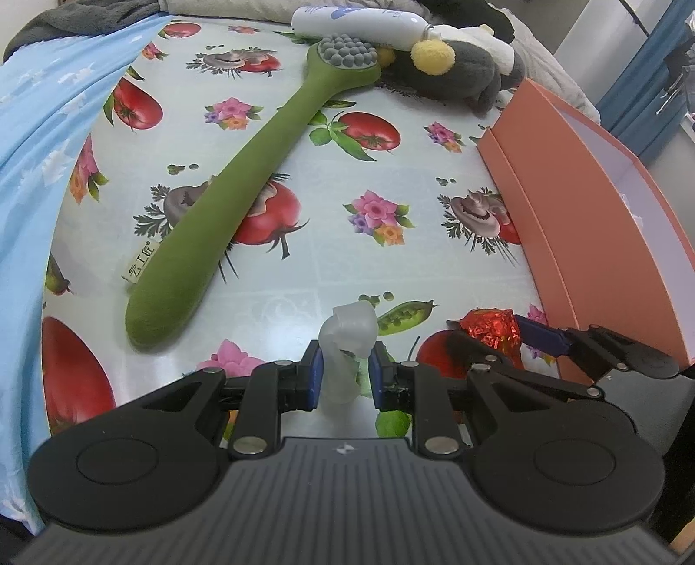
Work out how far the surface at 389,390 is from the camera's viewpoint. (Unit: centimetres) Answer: approximately 10.2 cm
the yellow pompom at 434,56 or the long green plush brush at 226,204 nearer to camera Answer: the long green plush brush
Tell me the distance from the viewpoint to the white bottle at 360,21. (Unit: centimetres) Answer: approximately 34.4 cm
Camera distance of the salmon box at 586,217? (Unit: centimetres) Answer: approximately 22.1 cm
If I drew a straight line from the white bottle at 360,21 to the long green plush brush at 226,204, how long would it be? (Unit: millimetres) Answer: approximately 341 mm
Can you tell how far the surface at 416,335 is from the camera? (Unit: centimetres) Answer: approximately 21.5 cm
